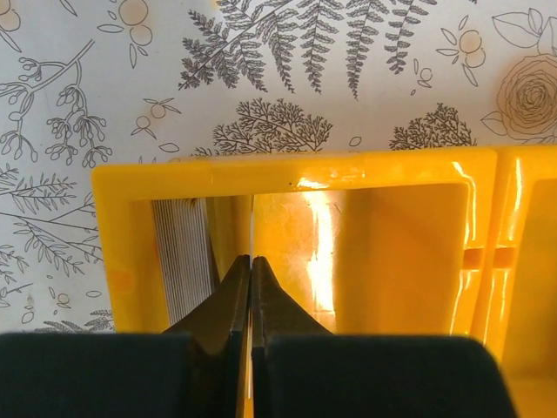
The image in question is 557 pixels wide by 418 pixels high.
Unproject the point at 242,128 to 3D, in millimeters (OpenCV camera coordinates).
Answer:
(-18, -39, 181)

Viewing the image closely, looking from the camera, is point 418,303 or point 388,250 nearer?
point 418,303

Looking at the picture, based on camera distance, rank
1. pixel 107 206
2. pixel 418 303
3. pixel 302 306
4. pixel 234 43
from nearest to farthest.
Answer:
pixel 107 206, pixel 418 303, pixel 234 43, pixel 302 306

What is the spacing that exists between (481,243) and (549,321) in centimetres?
15.6

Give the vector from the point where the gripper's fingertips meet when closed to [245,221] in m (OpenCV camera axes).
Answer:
(-0.007, -0.014, 0.044)

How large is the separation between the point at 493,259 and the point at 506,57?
0.117m

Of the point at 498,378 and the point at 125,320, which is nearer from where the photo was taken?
the point at 498,378

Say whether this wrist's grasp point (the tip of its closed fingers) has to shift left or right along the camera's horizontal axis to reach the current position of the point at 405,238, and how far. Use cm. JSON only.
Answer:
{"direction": "right", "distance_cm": 6.3}

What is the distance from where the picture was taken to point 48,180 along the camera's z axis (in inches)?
6.97

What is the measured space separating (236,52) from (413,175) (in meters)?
0.104

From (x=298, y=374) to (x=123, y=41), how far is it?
0.176 m

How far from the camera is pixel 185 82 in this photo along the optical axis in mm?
173

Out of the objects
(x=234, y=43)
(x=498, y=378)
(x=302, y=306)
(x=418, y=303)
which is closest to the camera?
(x=498, y=378)

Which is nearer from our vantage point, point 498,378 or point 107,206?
point 498,378

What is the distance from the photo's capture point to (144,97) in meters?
0.172

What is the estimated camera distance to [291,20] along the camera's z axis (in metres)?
0.171

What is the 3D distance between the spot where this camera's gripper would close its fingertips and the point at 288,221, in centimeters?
5.1

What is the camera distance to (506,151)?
4.49 inches

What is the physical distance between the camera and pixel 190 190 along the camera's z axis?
0.109 meters

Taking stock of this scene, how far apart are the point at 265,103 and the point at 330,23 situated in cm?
4.6

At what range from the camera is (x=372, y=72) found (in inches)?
7.11

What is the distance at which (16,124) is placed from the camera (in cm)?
16.9

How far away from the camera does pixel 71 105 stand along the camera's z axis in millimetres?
169

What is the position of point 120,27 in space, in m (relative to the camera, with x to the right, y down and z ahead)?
(-0.071, -0.081, 0.163)

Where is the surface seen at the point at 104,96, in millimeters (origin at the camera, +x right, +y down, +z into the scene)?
(-81, -53, 170)

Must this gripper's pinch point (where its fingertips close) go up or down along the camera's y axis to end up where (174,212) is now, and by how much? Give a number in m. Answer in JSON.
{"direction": "up", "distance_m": 0.019}

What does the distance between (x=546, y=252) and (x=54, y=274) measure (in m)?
0.270
